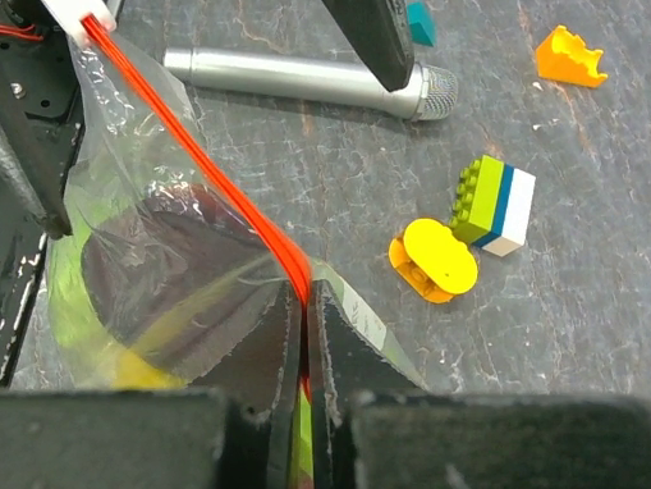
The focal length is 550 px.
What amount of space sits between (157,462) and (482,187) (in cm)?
42.7

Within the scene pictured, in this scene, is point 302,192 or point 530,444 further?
point 302,192

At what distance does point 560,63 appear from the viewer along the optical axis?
51.4 centimetres

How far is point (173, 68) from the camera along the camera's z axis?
1.352 ft

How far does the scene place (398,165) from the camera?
1.505 feet

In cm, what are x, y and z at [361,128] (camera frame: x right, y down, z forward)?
(3.0, -9.7, 46.1)

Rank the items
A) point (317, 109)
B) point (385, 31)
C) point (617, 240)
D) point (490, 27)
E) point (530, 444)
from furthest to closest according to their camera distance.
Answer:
point (490, 27)
point (617, 240)
point (317, 109)
point (385, 31)
point (530, 444)

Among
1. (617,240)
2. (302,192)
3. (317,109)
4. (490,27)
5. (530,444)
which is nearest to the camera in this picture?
(530,444)

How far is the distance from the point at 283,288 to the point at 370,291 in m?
0.288

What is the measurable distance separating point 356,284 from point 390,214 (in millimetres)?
67

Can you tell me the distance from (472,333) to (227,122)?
9.88 inches

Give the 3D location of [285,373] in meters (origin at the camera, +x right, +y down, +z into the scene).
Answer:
(-0.006, 0.020, 0.085)

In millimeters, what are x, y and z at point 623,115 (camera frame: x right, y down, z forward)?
(292, -127, 543)

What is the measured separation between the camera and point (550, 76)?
0.530m

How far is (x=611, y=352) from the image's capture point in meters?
0.454

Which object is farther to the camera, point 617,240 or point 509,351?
point 617,240

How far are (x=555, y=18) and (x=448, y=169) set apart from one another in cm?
23.4

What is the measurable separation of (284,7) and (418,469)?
503mm

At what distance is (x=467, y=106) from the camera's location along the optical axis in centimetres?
49.7

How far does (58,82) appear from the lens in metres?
0.395

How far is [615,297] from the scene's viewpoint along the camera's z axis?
1.547 ft

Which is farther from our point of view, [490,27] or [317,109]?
[490,27]

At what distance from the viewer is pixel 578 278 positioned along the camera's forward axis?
0.468m
